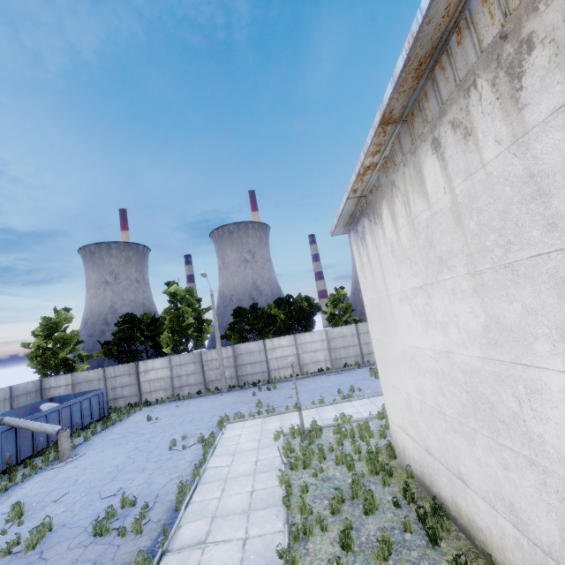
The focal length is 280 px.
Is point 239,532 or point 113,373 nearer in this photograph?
point 239,532

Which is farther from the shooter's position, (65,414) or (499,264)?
(65,414)

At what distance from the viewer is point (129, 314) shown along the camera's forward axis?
102 feet

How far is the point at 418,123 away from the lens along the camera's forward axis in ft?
17.2

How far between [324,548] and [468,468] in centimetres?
362

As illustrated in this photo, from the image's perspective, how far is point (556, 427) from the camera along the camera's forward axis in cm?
347

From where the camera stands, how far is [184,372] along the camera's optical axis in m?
25.6

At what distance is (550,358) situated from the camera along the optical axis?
3.41 m

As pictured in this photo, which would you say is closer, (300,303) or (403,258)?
(403,258)

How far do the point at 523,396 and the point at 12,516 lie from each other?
15.0m

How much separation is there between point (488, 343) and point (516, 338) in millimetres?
552

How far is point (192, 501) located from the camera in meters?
8.91

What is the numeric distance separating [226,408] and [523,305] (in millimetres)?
18854

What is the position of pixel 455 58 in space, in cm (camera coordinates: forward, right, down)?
(411, 251, -325)

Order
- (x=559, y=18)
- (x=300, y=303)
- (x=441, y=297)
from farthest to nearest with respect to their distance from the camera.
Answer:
(x=300, y=303) > (x=441, y=297) > (x=559, y=18)

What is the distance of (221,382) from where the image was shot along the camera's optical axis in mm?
24281

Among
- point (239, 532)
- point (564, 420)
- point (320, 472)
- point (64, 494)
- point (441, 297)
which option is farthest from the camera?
point (64, 494)

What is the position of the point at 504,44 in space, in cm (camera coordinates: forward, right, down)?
(333, 262, -281)

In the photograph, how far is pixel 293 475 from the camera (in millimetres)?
9438

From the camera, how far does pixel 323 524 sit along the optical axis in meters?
6.75

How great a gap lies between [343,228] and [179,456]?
1204cm

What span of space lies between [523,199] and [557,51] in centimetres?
144

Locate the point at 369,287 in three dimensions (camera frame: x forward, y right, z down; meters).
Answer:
(9.23, 2.84, 0.16)
